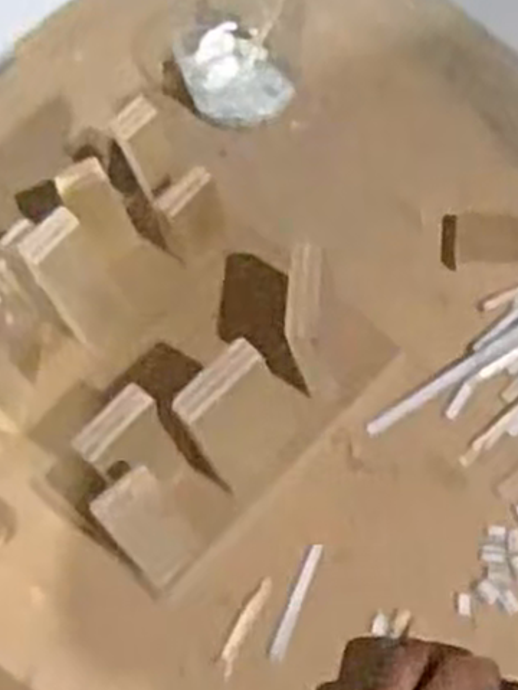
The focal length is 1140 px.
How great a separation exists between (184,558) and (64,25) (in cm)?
33.5

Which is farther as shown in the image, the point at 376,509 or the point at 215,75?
the point at 215,75

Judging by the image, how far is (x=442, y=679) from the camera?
49.6 cm

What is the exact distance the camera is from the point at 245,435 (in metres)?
0.569

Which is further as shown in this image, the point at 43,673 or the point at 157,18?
the point at 157,18

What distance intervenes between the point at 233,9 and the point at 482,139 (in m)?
0.172

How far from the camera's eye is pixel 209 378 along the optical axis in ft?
1.622

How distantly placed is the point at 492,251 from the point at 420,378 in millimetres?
81

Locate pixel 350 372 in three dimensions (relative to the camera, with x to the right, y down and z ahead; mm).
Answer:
(46, 14, 574)

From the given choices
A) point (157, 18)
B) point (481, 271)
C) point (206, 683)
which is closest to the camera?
point (206, 683)

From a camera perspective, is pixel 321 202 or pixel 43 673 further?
pixel 321 202

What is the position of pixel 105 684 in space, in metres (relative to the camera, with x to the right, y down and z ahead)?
(-0.072, 0.162, 0.551)

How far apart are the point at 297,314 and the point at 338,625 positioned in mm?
153

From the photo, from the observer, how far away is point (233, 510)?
22.25 inches

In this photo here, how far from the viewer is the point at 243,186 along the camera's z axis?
25.63 inches

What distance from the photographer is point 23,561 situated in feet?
1.881

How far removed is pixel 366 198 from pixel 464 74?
0.099m

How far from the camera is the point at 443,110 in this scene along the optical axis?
657 millimetres

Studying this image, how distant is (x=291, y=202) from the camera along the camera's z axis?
0.645 m

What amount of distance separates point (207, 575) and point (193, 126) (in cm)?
25.9

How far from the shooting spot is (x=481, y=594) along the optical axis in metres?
0.541

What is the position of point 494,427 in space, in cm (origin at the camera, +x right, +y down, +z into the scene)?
(12.1, 4.2, 57.6)

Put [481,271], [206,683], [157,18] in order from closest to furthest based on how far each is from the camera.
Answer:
1. [206,683]
2. [481,271]
3. [157,18]
